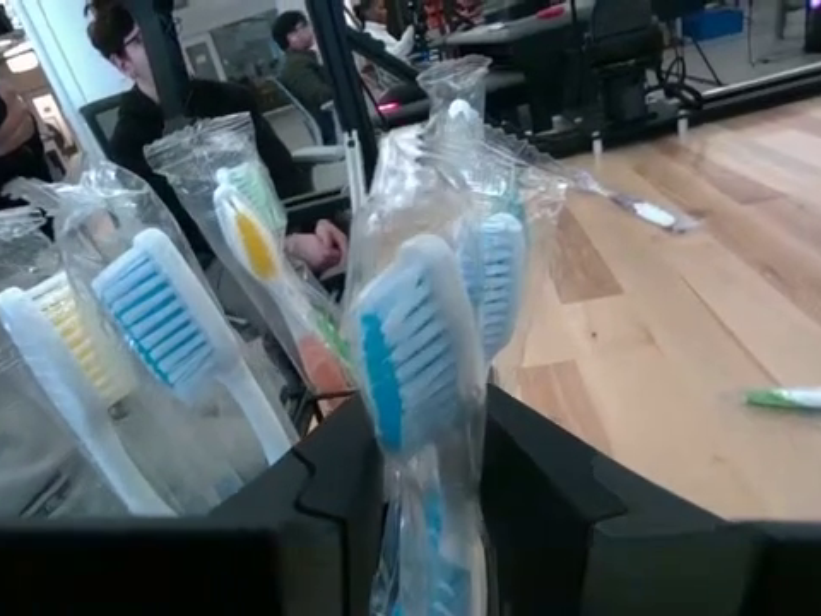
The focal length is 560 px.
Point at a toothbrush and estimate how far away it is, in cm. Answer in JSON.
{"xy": [153, 293], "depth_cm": 9.9}
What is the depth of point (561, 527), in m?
0.065
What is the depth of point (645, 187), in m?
0.560
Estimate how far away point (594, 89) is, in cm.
72.4
